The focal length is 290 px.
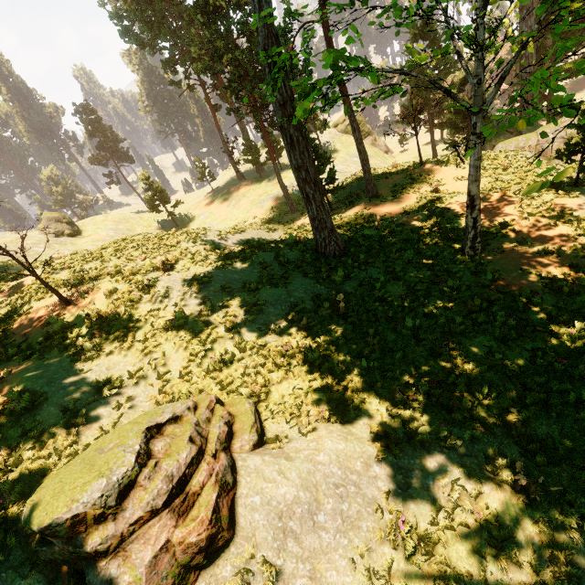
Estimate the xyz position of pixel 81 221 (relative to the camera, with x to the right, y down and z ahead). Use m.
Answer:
(-30.75, -10.34, 42.69)

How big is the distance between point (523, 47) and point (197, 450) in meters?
11.7

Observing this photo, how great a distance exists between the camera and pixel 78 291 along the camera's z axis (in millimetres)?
11477

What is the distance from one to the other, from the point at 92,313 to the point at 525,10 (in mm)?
40650

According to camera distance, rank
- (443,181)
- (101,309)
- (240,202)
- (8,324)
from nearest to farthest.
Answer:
(101,309) < (8,324) < (443,181) < (240,202)

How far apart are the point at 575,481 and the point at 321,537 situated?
15.7 ft

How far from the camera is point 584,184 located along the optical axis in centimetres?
1350

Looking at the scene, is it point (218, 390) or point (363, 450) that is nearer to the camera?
point (363, 450)

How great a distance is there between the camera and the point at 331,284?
1134 cm

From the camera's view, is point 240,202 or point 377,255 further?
point 240,202

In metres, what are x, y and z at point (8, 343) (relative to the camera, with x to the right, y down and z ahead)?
(-9.55, 1.71, 9.84)

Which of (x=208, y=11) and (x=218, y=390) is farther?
(x=208, y=11)

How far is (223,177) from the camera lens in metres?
73.8

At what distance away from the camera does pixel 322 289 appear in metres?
11.1

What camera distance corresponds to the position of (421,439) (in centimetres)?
591

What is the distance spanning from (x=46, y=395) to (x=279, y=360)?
5.91 metres

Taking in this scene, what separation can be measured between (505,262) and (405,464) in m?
8.56

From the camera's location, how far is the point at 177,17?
3822 centimetres

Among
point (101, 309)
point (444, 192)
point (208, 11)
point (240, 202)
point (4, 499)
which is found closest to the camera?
point (4, 499)

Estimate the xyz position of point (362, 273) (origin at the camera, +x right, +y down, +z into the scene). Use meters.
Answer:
(2.79, -0.75, 11.67)

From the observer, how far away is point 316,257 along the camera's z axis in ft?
43.2

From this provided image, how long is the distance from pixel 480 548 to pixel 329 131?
192 ft

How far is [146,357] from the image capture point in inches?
337
